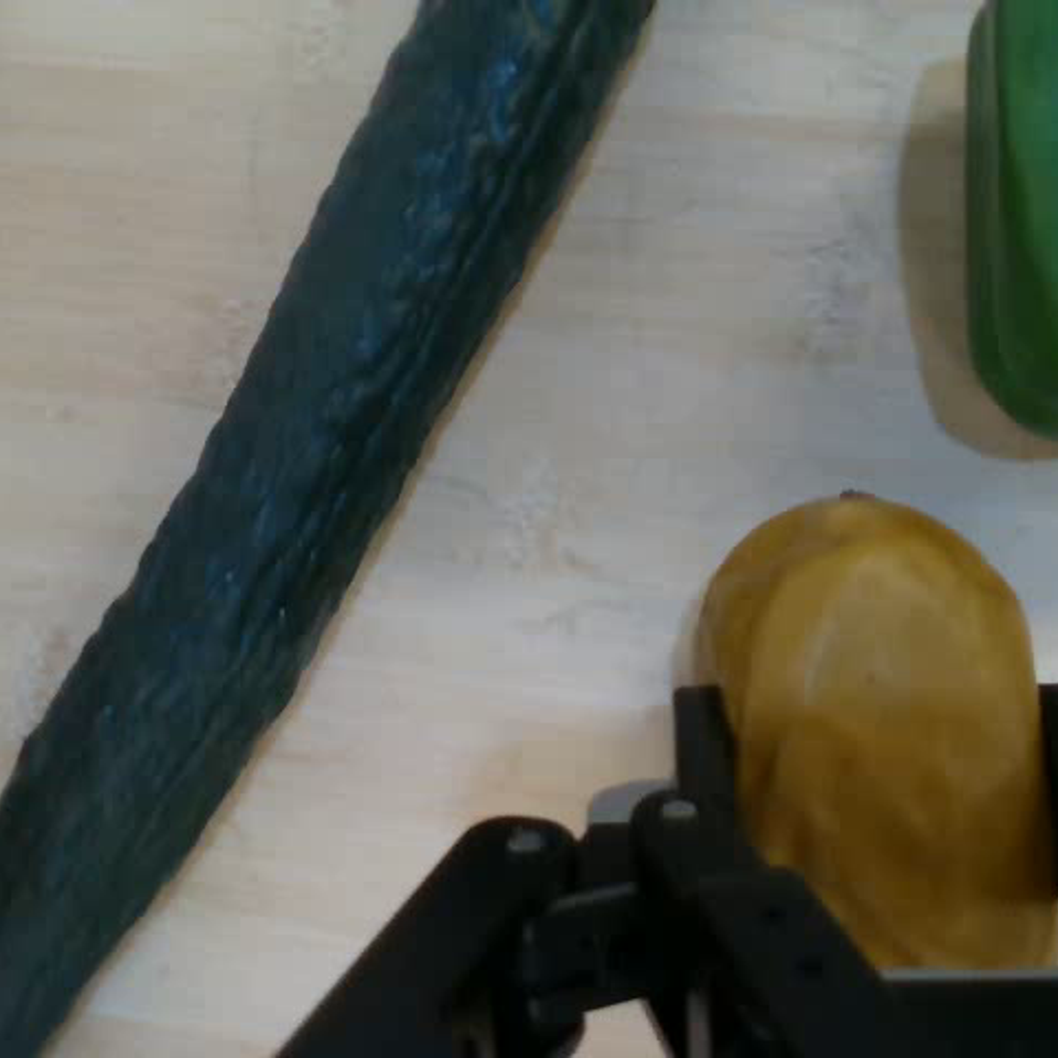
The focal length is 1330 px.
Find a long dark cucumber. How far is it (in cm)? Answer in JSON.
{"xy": [463, 153], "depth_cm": 24.5}
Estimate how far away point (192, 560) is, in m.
0.241
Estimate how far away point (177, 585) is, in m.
0.240
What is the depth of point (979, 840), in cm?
15.8
